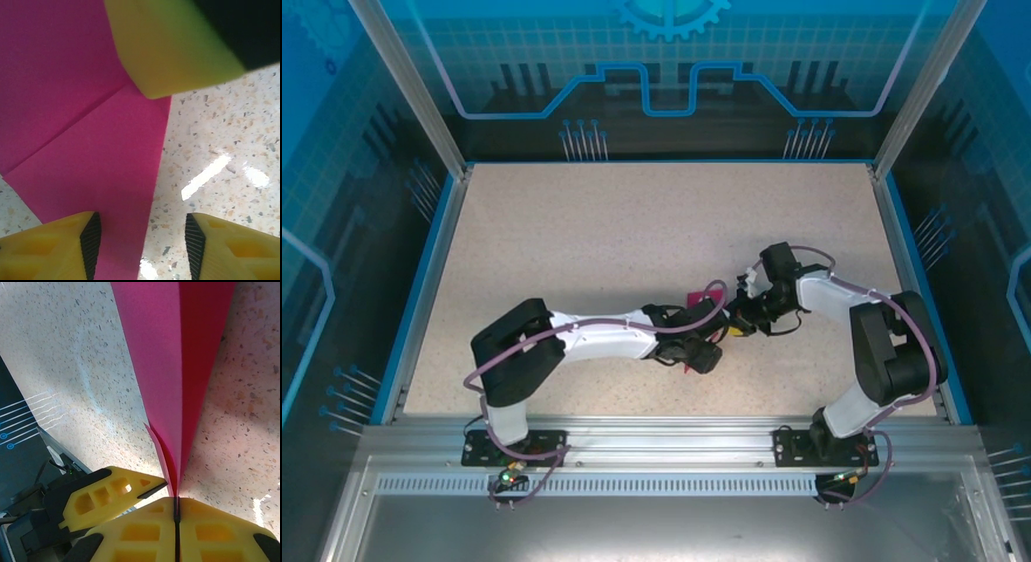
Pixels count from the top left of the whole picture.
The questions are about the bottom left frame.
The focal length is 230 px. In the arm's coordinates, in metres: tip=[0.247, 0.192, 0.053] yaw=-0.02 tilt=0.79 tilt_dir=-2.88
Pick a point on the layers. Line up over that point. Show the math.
Layers: at (173, 369)
Going straight down, the gripper lands at: (240, 449)
Error right in the image ≈ -0.035 m
Error up in the image ≈ 0.038 m
Image right, in the arm's axes = (cos(yaw), sin(yaw)) = (cos(-0.02), sin(-0.02)) = (1.000, -0.020)
Image up, in the arm's axes = (-sin(yaw), cos(yaw)) = (0.020, 1.000)
Move = error right × image right + error up × image up = -0.035 × (1.000, -0.020) + 0.038 × (0.020, 1.000) = (-0.034, 0.039) m
Goal = tip + move = (0.247, 0.192) + (-0.034, 0.039) = (0.213, 0.231) m
Distance to move = √((-0.034)² + 0.039²) = 0.052 m
Lined up before moving (within 0.02 m)? 0.052 ≥ 0.02, so no
